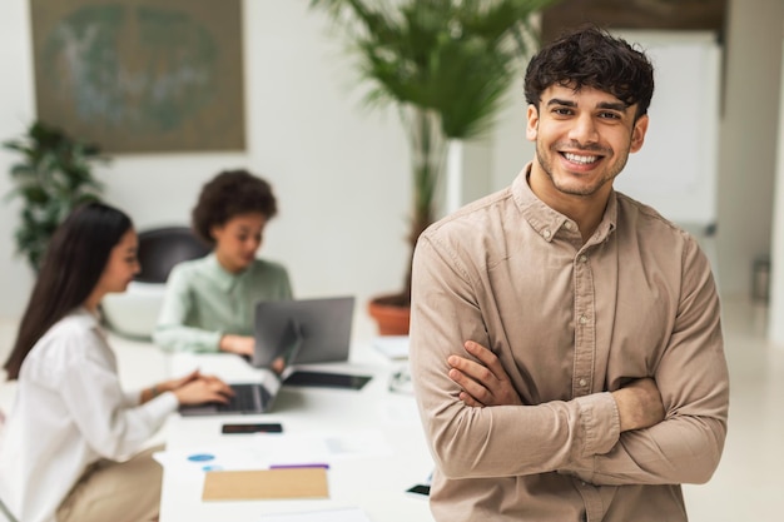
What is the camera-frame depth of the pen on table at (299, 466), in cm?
211.7
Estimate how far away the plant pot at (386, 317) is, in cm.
492.2
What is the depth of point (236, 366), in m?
2.734
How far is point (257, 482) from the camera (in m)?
2.000
